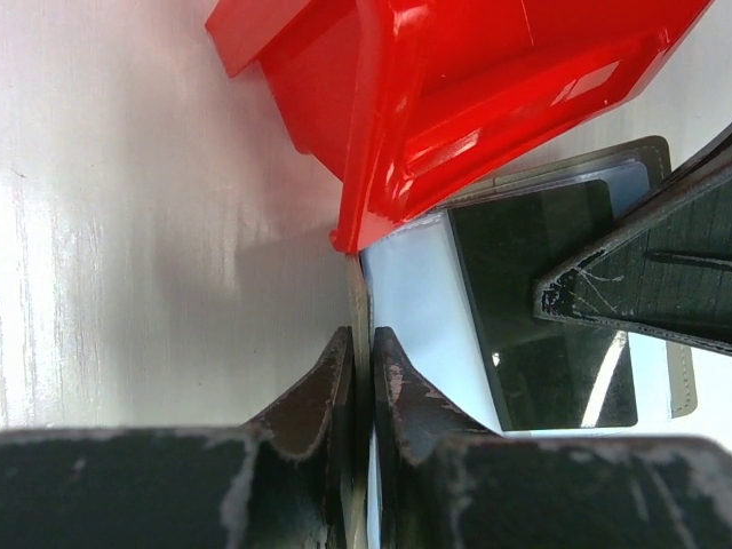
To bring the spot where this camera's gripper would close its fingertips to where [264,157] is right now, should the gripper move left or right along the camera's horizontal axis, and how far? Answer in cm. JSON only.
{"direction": "left", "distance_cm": 2.8}

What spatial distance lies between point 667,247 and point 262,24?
117 mm

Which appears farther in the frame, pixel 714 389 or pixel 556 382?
pixel 714 389

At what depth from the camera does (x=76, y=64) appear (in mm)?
114

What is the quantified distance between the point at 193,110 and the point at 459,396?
0.391 feet

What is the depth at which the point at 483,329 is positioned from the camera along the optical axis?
0.538ft

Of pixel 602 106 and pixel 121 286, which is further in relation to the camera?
pixel 602 106

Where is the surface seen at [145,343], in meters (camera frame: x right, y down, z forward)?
(-0.057, 0.018, 0.128)

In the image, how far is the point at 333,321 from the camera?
15.2cm

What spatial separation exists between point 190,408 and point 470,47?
14.1cm

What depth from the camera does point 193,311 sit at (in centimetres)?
13.3

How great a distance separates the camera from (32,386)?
0.117 metres

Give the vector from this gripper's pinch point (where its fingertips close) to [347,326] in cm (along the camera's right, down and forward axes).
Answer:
(-0.5, -0.3, 0.0)

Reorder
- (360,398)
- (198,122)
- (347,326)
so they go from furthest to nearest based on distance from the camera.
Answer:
1. (347,326)
2. (198,122)
3. (360,398)

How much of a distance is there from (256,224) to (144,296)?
0.035 m

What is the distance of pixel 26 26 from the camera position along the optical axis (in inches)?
4.30

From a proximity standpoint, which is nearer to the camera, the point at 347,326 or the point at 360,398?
the point at 360,398

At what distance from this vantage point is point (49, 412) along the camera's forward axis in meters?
0.120

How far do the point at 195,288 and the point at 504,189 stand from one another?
0.098 meters

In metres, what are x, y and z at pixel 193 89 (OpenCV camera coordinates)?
(-0.044, -0.047, 0.127)

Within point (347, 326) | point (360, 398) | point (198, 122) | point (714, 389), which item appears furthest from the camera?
point (714, 389)

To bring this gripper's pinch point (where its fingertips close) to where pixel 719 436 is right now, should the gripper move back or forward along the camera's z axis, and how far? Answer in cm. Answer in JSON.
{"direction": "forward", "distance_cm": 12.1}

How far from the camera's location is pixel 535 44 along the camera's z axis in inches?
6.56

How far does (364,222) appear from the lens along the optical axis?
0.109 m

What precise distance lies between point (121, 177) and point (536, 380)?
0.138 meters

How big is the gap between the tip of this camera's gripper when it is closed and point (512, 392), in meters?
0.057

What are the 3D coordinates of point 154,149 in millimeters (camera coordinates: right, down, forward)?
(-53, -31, 124)
